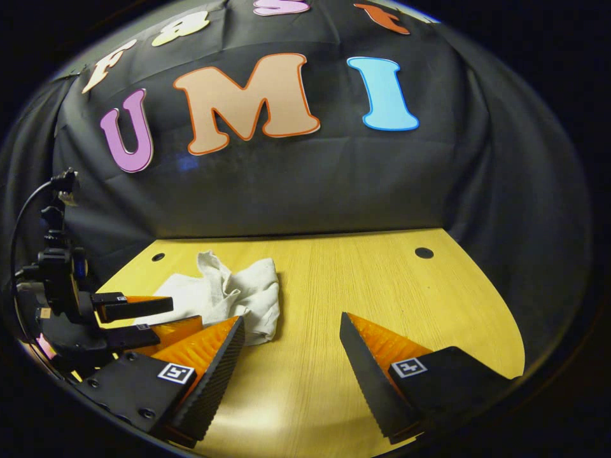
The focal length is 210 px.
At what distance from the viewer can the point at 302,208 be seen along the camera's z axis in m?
0.580

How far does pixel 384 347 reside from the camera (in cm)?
9.5

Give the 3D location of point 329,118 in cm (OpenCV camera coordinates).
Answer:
(6.8, -32.4, 45.6)

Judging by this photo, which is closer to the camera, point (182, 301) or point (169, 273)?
point (182, 301)

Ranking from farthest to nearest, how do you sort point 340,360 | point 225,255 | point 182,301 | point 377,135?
point 225,255
point 377,135
point 182,301
point 340,360

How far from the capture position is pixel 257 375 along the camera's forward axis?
233 millimetres

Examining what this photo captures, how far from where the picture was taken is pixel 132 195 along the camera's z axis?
53.2 cm

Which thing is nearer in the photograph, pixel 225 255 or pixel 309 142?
pixel 309 142

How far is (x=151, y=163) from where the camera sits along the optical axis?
0.482m

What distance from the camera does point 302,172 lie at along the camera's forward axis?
20.77 inches

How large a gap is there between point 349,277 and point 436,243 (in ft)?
1.008

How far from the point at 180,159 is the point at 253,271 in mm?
430

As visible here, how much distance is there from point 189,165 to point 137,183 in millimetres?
247

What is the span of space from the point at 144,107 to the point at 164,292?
62.2 centimetres

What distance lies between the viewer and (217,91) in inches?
15.25

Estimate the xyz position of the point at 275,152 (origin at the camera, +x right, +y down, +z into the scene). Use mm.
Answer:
(-76, -228, 501)

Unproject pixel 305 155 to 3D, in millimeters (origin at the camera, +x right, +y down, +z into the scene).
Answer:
(4, -219, 505)

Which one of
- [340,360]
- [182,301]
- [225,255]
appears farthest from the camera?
[225,255]

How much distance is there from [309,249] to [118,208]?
72.7 centimetres

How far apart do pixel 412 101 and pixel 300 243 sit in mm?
602

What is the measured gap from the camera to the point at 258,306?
1.127ft

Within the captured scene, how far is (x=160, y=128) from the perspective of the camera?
422 millimetres

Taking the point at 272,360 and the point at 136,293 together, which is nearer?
the point at 272,360
